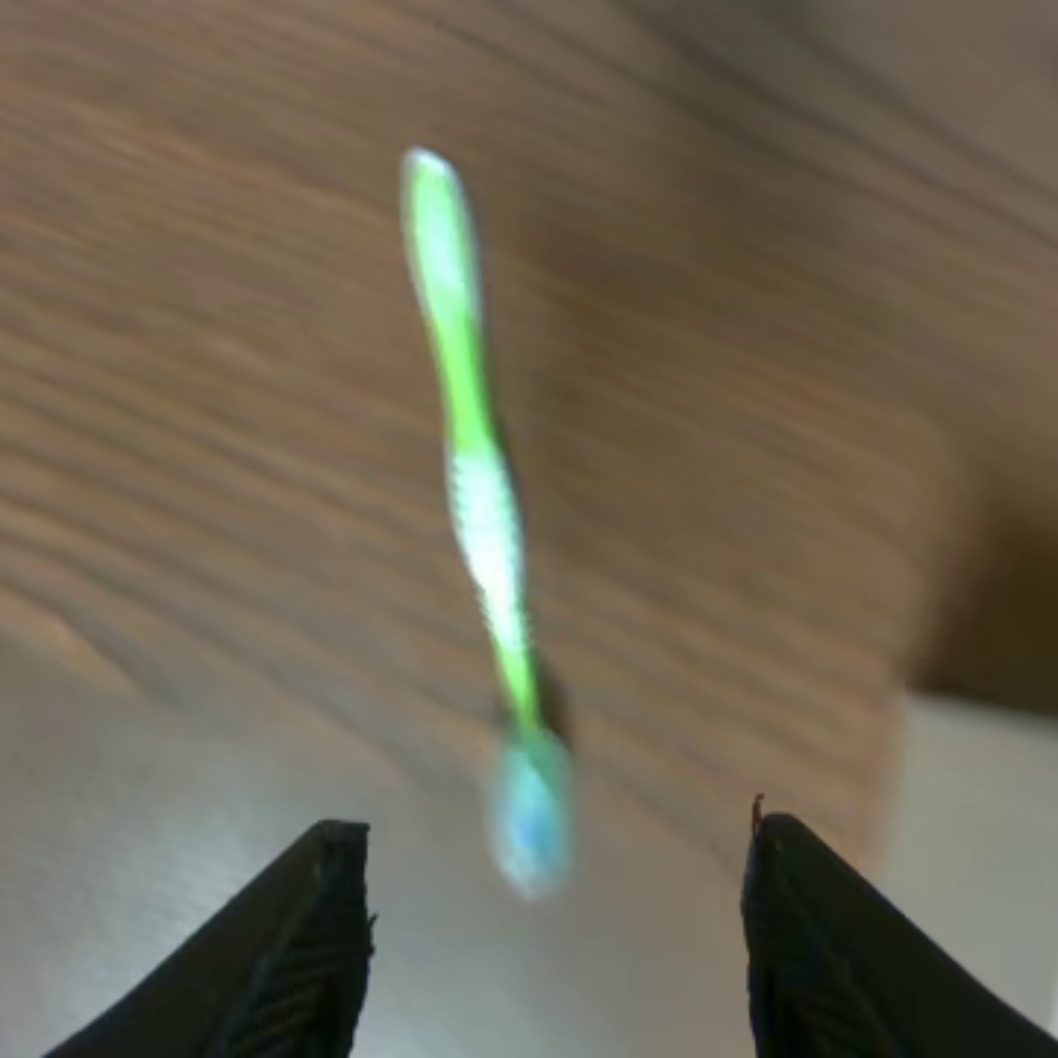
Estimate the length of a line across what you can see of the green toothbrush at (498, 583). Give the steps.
Real span ≈ 20.0 cm
Edge pixels: (438, 157), (543, 896)
Apparent span = √((543 - 438)² + (896 - 157)²) = 746 px
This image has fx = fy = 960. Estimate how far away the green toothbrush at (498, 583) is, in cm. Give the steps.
Distance = focal length · real span / apparent span = 960 · 20.0 / 746 = 25.7 cm
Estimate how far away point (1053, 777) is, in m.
0.192
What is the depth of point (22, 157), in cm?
25.4
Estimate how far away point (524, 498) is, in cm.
25.8
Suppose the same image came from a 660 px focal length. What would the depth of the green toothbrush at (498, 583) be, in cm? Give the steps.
Distance = focal length · real span / apparent span = 660 · 20.0 / 746 = 17.7 cm
